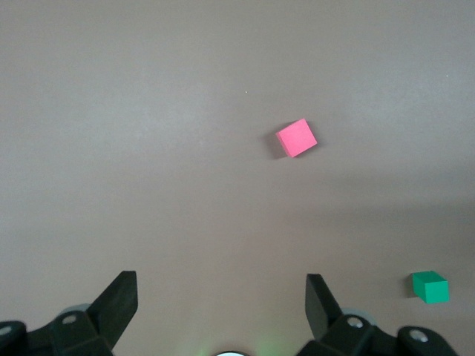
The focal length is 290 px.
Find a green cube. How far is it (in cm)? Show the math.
Position in the image: (430, 286)
Edge pixels: (429, 270), (431, 303)
Size in pixels = sqrt((431 - 429)**2 + (303 - 270)**2) = 33 px
Actual size ~ 7.2 cm
Distance = focal length * actual size / size in pixels = 290 * 7.2 / 33 = 63.3 cm
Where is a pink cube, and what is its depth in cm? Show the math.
Position in the image: (297, 137)
Edge pixels: (281, 147), (311, 130)
Size in pixels = sqrt((311 - 281)**2 + (147 - 130)**2) = 34 px
Actual size ~ 6.9 cm
Distance = focal length * actual size / size in pixels = 290 * 6.9 / 34 = 58.9 cm
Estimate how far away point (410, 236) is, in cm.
66.8
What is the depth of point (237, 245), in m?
0.685
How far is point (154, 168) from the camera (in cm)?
66.5
